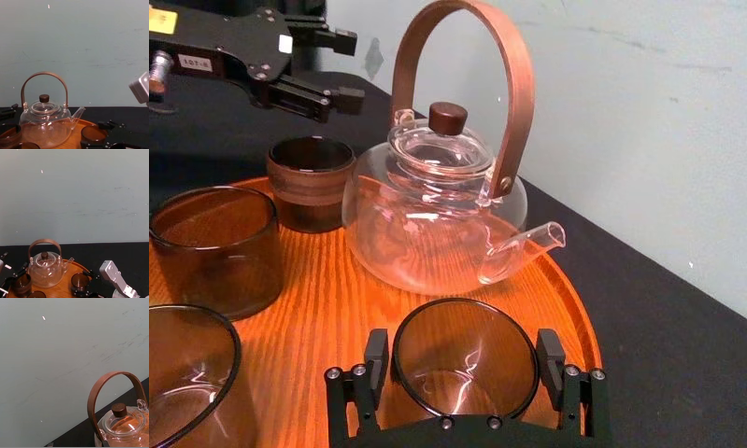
What distance is the surface at x=583, y=176 from the camera at in inches? Answer in a sentence.
It's 16.8 inches away.
What distance is the tray at pixel x=337, y=309 from the camera at in inches? Answer in a sentence.
It's 9.8 inches away.
What distance is the surface at x=425, y=105 from the camera at in inches? Answer in a sentence.
It's 24.5 inches away.
